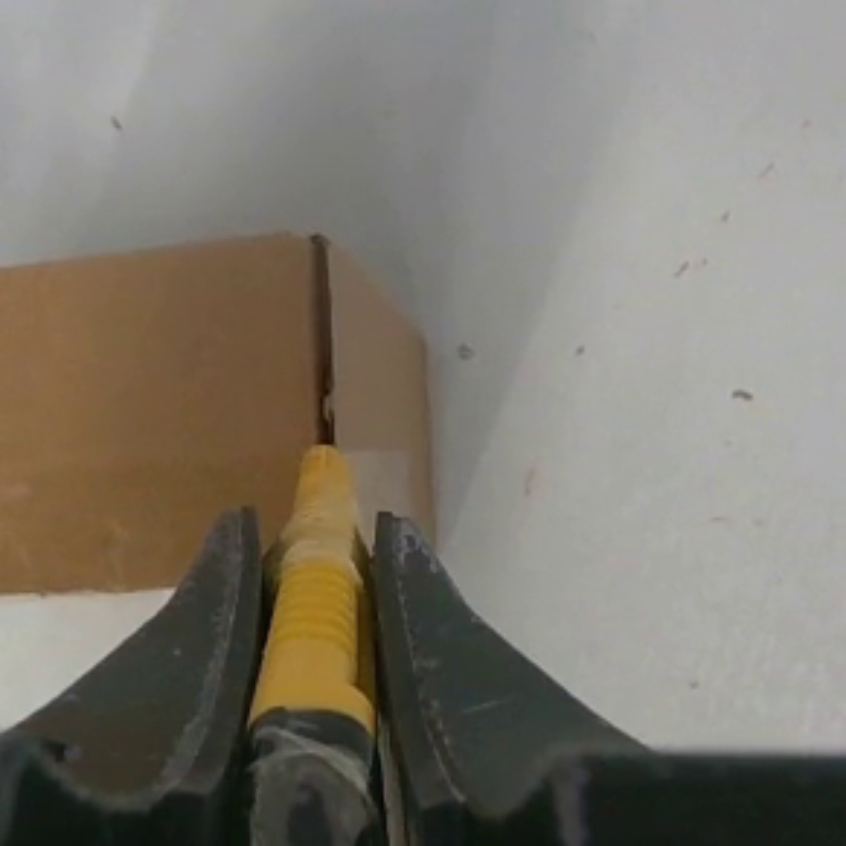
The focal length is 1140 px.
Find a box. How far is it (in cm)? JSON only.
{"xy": [135, 393], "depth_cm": 20.2}
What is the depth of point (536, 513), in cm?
28.0
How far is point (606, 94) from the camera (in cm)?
28.8
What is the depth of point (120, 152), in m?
0.32
